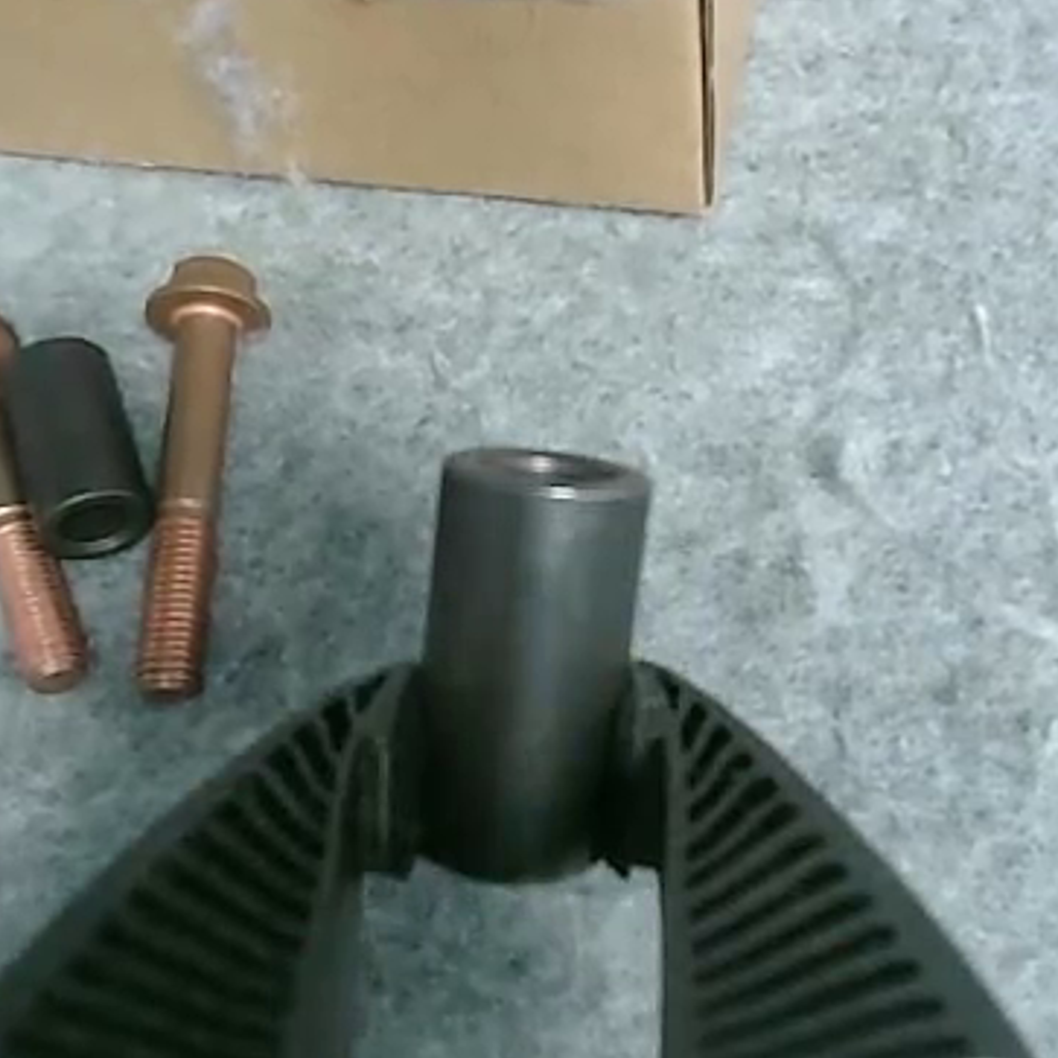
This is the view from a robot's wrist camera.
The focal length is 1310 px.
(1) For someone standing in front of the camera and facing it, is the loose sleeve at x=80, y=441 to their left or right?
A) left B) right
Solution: B)
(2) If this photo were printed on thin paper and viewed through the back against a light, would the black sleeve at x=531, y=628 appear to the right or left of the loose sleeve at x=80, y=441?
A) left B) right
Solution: A)
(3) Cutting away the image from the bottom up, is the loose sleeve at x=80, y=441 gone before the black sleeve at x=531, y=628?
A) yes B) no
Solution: B)
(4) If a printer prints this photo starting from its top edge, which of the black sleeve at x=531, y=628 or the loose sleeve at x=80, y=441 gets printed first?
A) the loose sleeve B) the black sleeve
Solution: A)
